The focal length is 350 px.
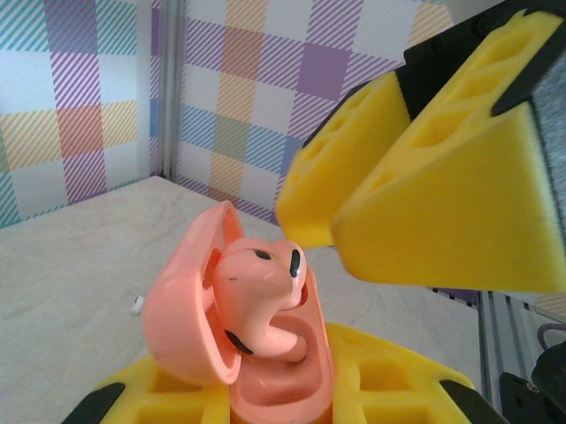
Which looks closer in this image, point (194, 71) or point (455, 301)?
point (455, 301)

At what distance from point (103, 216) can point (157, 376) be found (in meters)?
0.623

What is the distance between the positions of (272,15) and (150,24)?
0.827 ft

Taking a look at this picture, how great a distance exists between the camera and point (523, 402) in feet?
1.341

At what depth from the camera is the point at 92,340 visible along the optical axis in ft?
1.284

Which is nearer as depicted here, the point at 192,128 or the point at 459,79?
the point at 459,79

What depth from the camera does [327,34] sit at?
24.15 inches

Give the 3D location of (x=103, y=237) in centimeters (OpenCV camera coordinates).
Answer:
(-28.6, 3.9, 56.5)

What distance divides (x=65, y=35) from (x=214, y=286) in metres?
0.661

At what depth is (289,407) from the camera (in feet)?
0.210

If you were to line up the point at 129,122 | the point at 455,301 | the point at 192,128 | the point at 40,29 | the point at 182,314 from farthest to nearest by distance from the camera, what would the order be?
the point at 192,128 → the point at 129,122 → the point at 455,301 → the point at 40,29 → the point at 182,314

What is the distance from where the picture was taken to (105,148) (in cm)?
69.7

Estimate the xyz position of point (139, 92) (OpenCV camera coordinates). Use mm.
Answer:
(-292, -255, 725)

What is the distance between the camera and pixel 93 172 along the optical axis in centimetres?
68.8

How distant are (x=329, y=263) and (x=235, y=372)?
0.564 m

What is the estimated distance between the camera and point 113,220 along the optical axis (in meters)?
0.616

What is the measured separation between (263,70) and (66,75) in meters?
0.347

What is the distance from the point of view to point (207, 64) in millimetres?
737

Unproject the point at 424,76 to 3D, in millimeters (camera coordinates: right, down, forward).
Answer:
(48, -45, 114)

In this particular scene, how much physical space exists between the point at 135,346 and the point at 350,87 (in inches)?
21.09

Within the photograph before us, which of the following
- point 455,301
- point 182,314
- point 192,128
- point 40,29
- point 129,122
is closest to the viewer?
point 182,314

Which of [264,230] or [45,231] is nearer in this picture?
[45,231]

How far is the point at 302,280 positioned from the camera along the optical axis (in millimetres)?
77
